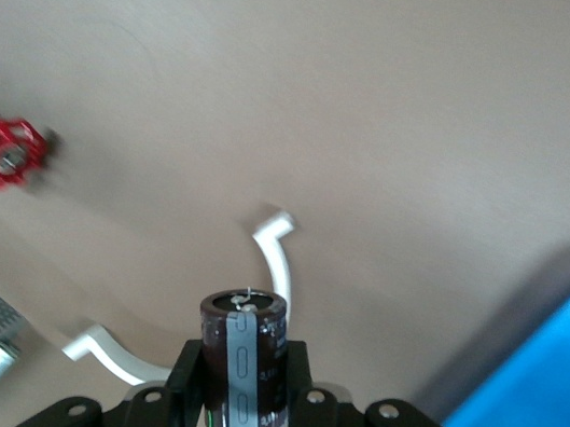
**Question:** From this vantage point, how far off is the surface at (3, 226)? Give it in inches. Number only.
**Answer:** 12.3

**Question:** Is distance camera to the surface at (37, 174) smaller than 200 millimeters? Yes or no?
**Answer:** No

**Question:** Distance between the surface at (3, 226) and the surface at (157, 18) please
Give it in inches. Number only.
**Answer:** 7.7

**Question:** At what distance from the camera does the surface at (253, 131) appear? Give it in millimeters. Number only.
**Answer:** 298

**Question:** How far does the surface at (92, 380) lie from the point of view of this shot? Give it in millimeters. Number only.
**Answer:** 338

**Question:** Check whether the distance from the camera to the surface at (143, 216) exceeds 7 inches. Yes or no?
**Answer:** Yes

